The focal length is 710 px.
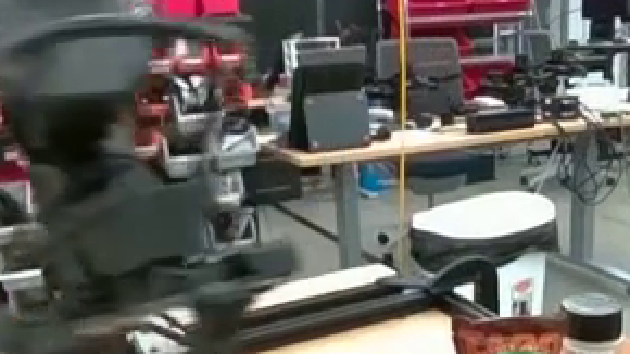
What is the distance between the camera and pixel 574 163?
319.4 centimetres

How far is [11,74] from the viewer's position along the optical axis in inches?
11.84

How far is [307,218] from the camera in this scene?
4142 mm

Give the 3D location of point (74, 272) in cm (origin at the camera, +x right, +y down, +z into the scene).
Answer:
(-11.0, 4.5, 33.1)

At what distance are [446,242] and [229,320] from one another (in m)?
1.639

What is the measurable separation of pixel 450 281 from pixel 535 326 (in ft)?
1.146

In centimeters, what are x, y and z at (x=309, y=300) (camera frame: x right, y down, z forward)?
(-0.5, 14.8, 82.8)

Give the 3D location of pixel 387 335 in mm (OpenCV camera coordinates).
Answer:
(79, 171, 742)

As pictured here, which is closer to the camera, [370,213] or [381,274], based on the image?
[381,274]

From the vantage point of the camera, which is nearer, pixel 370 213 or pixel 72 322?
pixel 72 322

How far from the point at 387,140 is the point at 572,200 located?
46.30 inches

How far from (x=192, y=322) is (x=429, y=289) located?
494 millimetres

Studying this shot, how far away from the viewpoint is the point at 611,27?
17.853 ft

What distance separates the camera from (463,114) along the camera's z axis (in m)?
3.046

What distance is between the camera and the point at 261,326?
0.766 m

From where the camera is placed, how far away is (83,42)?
1.016ft

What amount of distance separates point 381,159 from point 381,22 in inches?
122.31

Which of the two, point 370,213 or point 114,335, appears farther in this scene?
point 370,213

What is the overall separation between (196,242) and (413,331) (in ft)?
1.543

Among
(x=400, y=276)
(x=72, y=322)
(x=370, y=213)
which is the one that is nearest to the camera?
(x=72, y=322)

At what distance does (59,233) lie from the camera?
0.328 metres

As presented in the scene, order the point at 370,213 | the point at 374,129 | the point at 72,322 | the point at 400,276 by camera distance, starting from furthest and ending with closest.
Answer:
1. the point at 370,213
2. the point at 374,129
3. the point at 400,276
4. the point at 72,322

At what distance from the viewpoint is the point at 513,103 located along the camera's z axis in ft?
10.002
